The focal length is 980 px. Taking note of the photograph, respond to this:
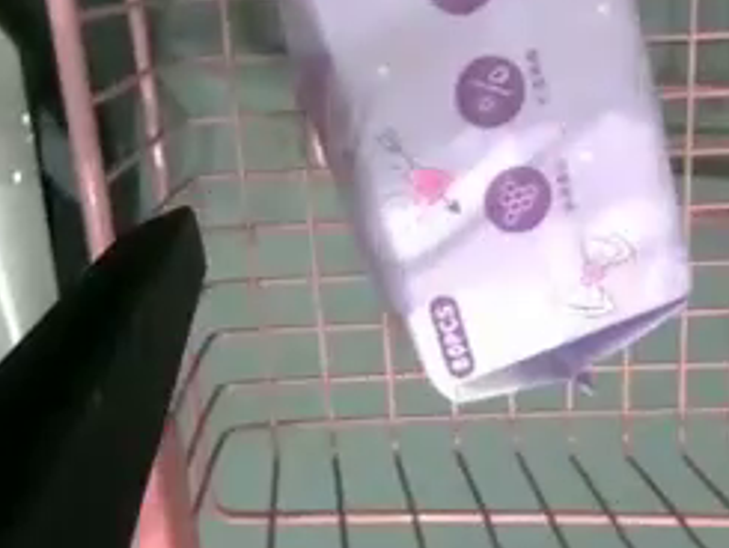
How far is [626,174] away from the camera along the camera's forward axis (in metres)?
0.273

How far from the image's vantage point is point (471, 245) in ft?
0.905

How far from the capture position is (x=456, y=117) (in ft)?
0.869

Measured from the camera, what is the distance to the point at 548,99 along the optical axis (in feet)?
0.869

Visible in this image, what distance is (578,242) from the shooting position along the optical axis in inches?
10.93

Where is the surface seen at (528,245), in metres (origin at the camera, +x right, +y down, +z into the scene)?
(0.047, -0.008, 0.277)

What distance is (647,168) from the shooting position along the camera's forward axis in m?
0.273

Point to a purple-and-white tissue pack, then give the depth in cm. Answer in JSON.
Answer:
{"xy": [468, 69], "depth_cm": 26.1}

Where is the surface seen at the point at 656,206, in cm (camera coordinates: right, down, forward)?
(8.5, -2.0, 27.7)

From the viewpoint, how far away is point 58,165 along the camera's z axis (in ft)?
2.563

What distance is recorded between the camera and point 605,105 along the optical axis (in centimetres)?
26.7

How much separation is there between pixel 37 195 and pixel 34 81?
8.5 centimetres
